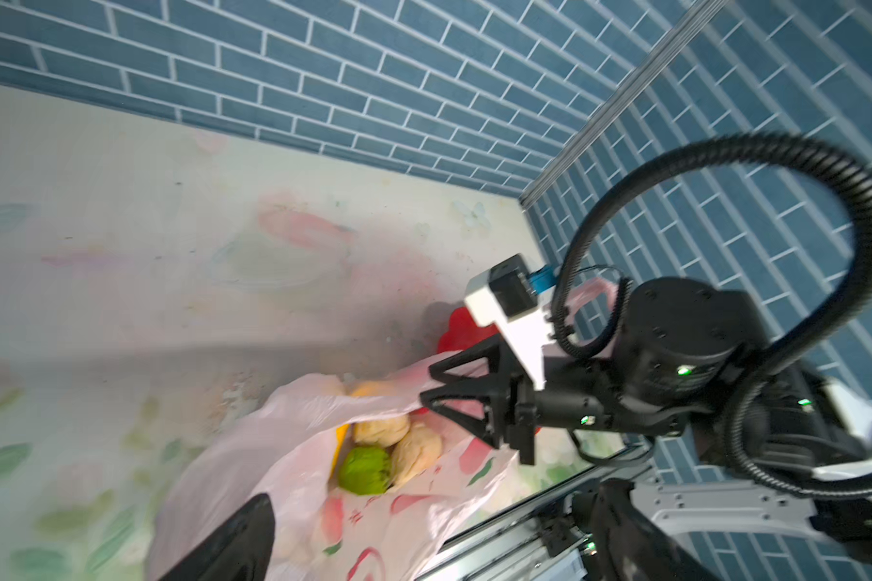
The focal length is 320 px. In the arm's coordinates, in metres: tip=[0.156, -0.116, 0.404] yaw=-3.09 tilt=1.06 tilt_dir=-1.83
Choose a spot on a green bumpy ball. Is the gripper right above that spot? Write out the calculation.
Green bumpy ball: at (365, 470)
Spot straight below the gripper: (268, 514)
Gap right in the image: about 0.100 m
Gap up in the image: about 0.046 m
Image right, in the arm's axes = (cos(yaw), sin(yaw)) = (cos(-3.09), sin(-3.09)) = (-0.999, -0.052)
Image up, in the arm's axes = (-sin(yaw), cos(yaw)) = (0.052, -0.999)
Move = gap right * image right + gap up * image up = 0.100 * (-0.999, -0.052) + 0.046 * (0.052, -0.999) = (-0.098, -0.051) m
Goal = tip + move = (0.156, -0.116) + (-0.098, -0.051) = (0.058, -0.167) m
Length of the move = sqrt((-0.098)^2 + (-0.051)^2) = 0.110 m
Lined up (within 0.02 m)? 0.110 >= 0.02, so no
